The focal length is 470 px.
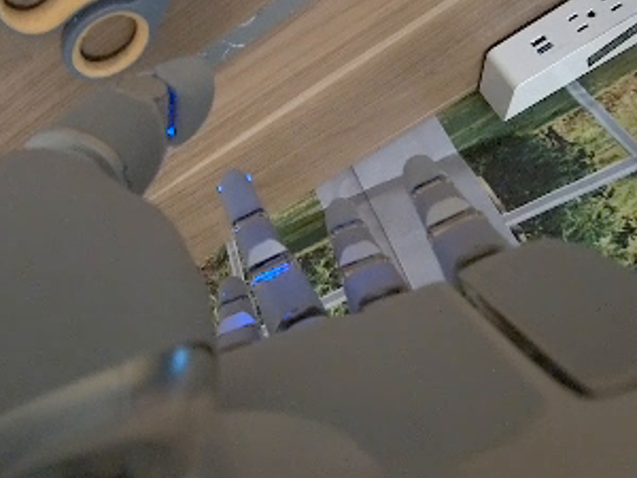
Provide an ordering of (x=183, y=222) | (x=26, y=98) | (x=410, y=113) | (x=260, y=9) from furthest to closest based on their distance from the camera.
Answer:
(x=410, y=113), (x=183, y=222), (x=260, y=9), (x=26, y=98)

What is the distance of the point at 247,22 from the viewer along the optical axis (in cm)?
27.5

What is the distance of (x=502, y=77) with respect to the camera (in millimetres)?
468

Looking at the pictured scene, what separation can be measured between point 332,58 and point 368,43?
0.030m

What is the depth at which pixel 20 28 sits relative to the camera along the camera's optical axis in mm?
190

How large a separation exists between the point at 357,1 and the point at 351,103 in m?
0.116

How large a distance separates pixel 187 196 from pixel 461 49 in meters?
0.277

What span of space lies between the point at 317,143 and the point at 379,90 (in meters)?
0.073

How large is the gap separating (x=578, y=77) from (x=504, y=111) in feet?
0.301

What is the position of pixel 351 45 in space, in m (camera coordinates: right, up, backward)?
(0.022, 0.133, -0.351)

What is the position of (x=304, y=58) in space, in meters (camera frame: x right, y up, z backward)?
(-0.012, 0.120, -0.336)

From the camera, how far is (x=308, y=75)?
1.170 ft

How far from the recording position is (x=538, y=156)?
0.505m

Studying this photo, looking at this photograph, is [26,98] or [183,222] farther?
[183,222]

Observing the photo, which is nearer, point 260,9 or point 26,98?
point 26,98

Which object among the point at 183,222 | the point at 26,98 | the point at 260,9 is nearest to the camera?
the point at 26,98

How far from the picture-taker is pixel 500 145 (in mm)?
518

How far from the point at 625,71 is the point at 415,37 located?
0.849ft

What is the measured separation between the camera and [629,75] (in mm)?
513

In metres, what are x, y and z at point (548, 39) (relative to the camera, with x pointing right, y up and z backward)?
(0.203, 0.167, -0.453)

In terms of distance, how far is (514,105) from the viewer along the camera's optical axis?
486 millimetres

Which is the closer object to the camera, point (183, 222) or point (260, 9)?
point (260, 9)

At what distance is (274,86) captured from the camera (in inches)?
13.54
